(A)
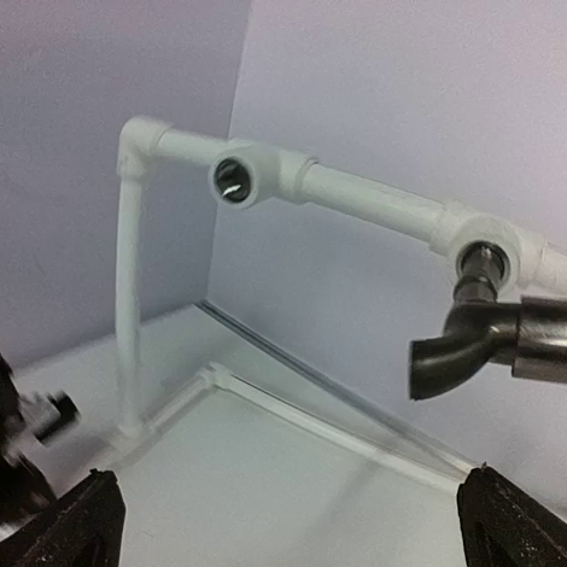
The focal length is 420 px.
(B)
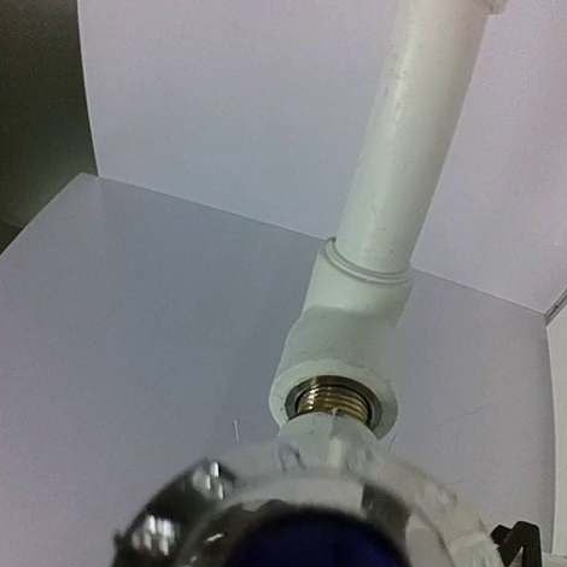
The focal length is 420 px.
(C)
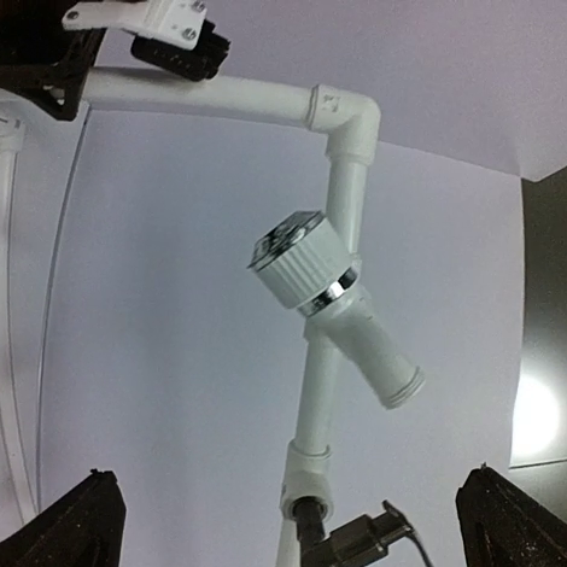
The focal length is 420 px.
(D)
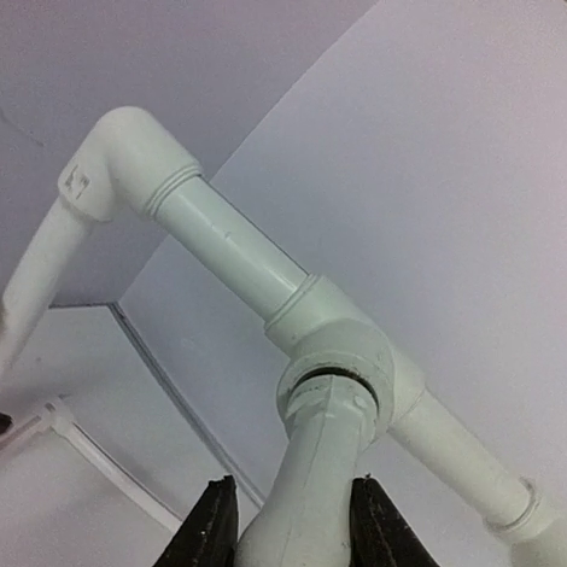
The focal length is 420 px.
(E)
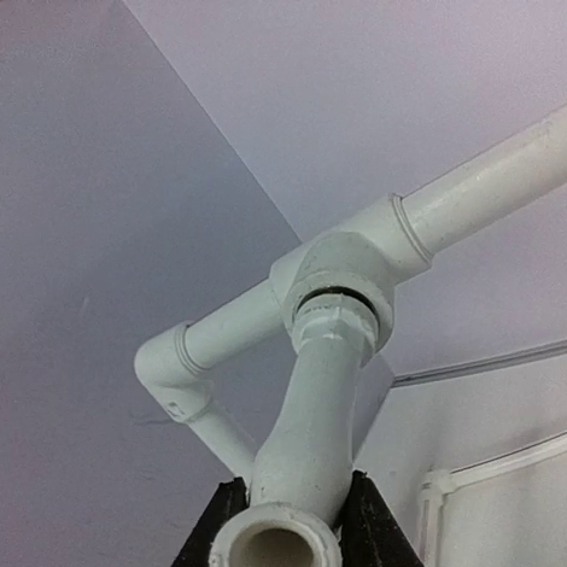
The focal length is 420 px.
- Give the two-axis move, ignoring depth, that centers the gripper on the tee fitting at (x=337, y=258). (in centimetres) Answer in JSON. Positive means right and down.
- {"right_cm": 1.4, "down_cm": -3.5}
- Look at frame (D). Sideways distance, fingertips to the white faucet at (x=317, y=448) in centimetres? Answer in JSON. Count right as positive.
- {"right_cm": 0.5}
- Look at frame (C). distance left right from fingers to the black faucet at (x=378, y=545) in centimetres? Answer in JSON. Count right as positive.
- {"right_cm": 4.8}
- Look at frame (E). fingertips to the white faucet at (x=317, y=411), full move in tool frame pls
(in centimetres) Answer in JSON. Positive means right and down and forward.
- {"right_cm": 0.4, "down_cm": -2.1, "forward_cm": 1.0}
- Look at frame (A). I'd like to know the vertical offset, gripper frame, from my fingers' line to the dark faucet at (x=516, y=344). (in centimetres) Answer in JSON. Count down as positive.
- {"down_cm": -1.8}
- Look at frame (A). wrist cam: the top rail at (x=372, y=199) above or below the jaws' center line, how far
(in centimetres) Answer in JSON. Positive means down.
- {"down_cm": -3.0}
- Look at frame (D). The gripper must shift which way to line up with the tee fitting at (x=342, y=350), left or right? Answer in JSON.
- {"result": "right"}
